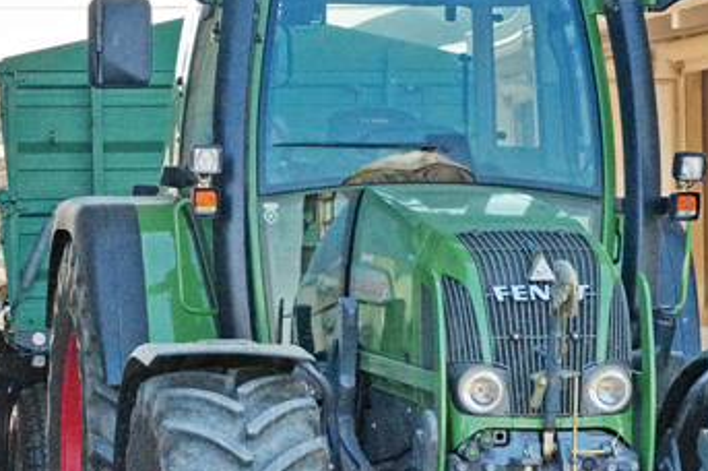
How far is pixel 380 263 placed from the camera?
6.98 metres

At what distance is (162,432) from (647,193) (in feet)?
6.88

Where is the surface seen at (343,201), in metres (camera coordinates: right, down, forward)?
(-0.04, -0.12, 7.54)

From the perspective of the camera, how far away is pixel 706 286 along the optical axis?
41060 mm

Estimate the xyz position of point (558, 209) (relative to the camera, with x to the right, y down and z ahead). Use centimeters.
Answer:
(68, -9, 743)

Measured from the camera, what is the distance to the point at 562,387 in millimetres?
6509

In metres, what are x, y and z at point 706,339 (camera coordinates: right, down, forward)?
(5.77, 1.71, 36.25)

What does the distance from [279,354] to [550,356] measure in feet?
2.61

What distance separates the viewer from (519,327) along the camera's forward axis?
21.4 feet

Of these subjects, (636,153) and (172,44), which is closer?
(636,153)

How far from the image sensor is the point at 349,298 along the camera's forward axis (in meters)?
7.22

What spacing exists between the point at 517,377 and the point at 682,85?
3530 centimetres

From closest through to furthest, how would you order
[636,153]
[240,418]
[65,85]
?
1. [240,418]
2. [636,153]
3. [65,85]

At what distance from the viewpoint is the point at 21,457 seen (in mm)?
10516

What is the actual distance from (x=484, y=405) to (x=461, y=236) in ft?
1.76

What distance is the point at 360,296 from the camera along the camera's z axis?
7165 mm

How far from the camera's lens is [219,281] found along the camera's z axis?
766 cm

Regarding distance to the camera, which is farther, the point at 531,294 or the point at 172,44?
the point at 172,44

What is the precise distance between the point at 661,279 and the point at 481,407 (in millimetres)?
1447

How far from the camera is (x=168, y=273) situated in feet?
26.9

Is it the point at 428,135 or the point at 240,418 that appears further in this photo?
the point at 428,135

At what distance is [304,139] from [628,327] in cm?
149

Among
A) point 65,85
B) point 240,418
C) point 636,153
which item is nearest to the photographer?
point 240,418
